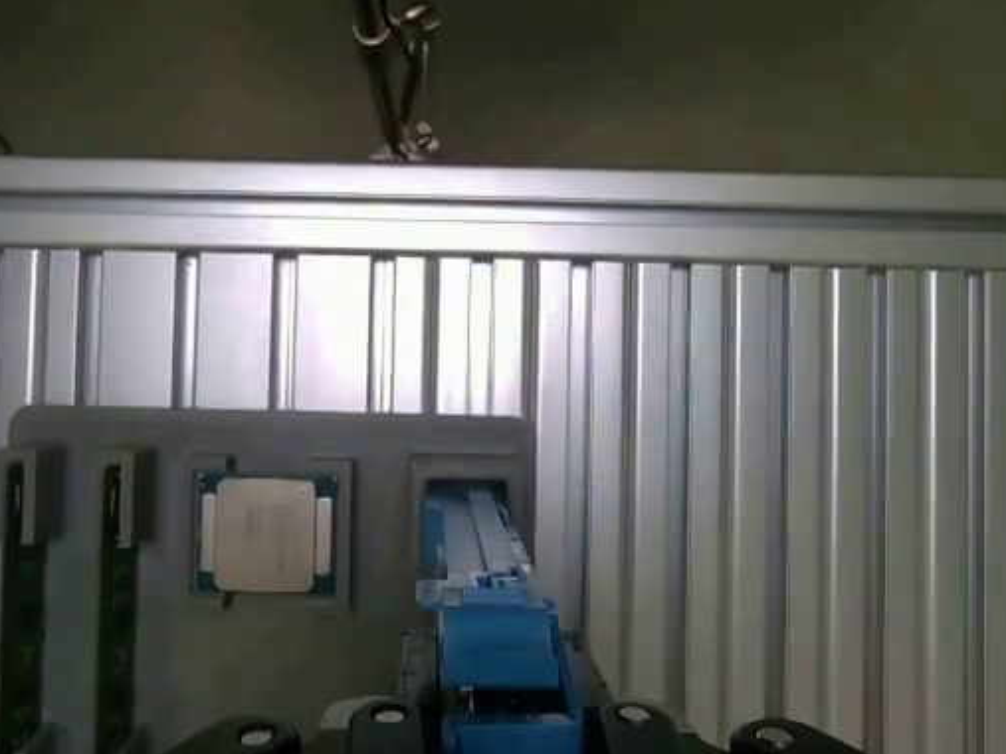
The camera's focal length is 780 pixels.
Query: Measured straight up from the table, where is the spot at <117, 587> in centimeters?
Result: Its height is 2.2 centimetres.
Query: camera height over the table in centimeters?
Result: It's 31.2 centimetres up.
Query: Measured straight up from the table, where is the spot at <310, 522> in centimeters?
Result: Its height is 2.2 centimetres.
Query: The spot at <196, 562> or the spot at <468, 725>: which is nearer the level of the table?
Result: It's the spot at <196, 562>.
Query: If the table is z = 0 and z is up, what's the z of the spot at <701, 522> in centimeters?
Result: It's 0.0 centimetres up.
